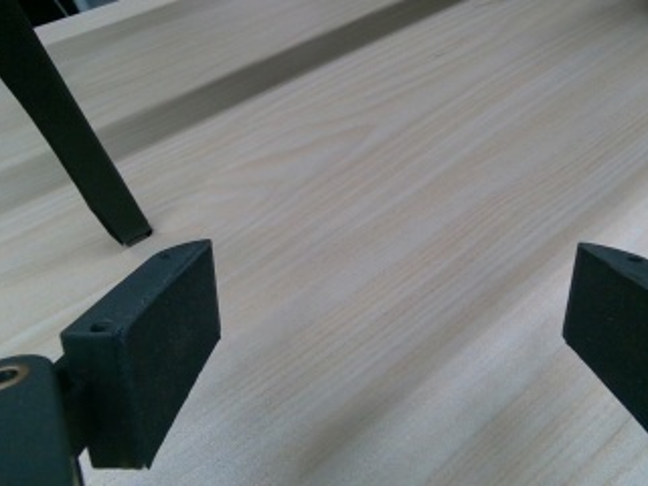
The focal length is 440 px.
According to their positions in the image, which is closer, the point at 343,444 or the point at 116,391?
the point at 116,391

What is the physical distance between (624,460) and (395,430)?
0.221 ft

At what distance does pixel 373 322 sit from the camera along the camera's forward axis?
165mm

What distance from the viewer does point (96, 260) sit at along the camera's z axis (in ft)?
0.684

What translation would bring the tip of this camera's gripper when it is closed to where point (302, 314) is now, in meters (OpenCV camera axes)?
(-0.025, 0.020, 0.060)

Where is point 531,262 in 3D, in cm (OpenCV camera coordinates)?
(8.4, 0.8, 17.3)

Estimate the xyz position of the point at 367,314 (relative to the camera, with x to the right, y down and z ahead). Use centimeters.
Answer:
(1.7, 2.8, 16.8)

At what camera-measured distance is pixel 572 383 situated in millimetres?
139

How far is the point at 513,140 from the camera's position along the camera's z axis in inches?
8.76

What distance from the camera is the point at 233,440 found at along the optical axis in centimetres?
14.4

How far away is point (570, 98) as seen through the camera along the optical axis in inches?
9.46

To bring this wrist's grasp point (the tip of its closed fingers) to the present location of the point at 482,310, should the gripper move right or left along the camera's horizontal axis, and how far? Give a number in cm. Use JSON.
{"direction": "right", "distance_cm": 4.3}

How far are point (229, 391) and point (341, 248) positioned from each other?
0.074 metres

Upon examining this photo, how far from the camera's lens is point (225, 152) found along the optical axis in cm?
24.8

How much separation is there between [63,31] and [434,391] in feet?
1.412

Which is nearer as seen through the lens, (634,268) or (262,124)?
(634,268)

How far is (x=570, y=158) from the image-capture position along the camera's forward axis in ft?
0.684

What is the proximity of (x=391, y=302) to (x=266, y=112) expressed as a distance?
0.157 m

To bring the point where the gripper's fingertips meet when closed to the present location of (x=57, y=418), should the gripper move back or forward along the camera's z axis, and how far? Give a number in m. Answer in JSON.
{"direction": "back", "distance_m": 0.058}

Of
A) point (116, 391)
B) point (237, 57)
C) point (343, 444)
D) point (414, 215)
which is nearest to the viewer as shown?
point (116, 391)

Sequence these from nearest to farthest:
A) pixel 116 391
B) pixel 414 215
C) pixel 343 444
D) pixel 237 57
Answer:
1. pixel 116 391
2. pixel 343 444
3. pixel 414 215
4. pixel 237 57

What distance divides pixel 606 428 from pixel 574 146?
0.142 meters

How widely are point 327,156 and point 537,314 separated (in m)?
0.131

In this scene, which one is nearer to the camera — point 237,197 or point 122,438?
point 122,438

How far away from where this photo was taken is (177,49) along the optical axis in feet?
1.128

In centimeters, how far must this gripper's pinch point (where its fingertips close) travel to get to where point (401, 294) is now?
6.2

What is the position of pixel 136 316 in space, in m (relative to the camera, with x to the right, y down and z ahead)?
(-0.029, 0.011, 0.069)
